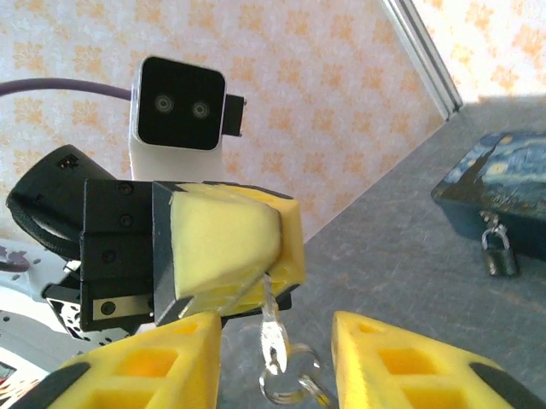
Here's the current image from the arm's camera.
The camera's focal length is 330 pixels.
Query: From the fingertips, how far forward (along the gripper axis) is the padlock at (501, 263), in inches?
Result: 8.9 inches
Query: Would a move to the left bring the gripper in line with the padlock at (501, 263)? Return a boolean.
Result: false
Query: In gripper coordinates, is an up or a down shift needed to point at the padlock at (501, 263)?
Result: down
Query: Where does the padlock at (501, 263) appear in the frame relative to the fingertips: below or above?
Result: above
